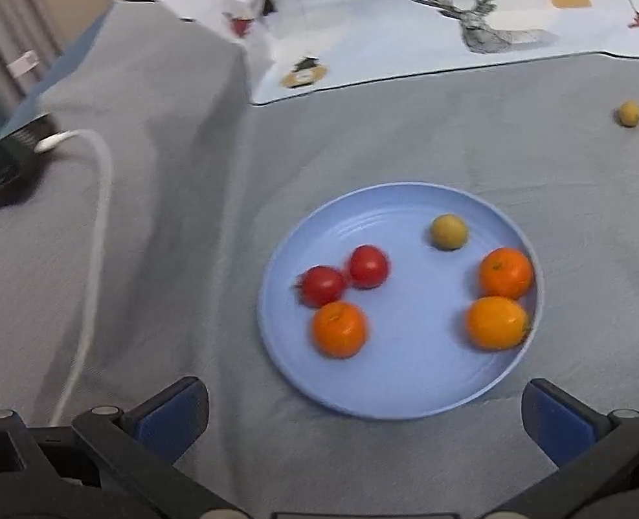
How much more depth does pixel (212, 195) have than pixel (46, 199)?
0.155 metres
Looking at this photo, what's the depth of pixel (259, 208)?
0.445 metres
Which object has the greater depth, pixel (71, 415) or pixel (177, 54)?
Pixel (177, 54)
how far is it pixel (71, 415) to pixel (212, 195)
0.254 metres
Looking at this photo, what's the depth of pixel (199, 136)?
0.401 metres
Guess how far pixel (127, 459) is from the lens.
0.077 metres
